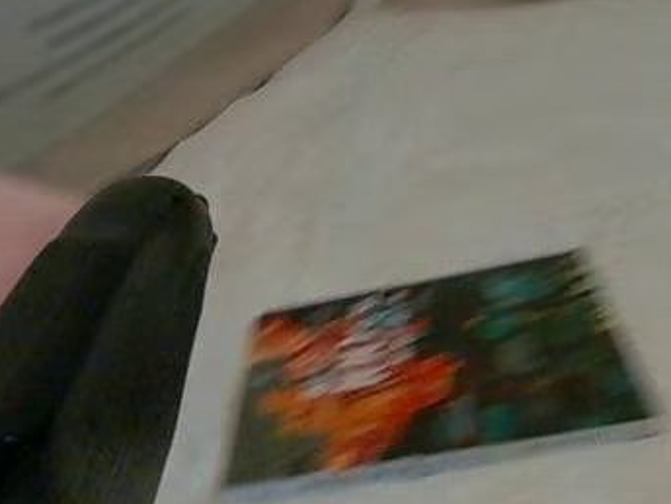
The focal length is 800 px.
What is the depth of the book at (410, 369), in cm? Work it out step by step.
Actual size ~ 20.0 cm
Opposite edges: (240, 399), (617, 334)
Size in the image = sqrt((617 - 240)**2 + (399 - 334)**2) = 383 px
Distance = focal length * actual size / size in the image = 800 * 20.0 / 383 = 41.8 cm
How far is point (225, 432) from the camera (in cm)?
40.3
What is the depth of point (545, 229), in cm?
53.2
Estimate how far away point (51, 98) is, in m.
0.736
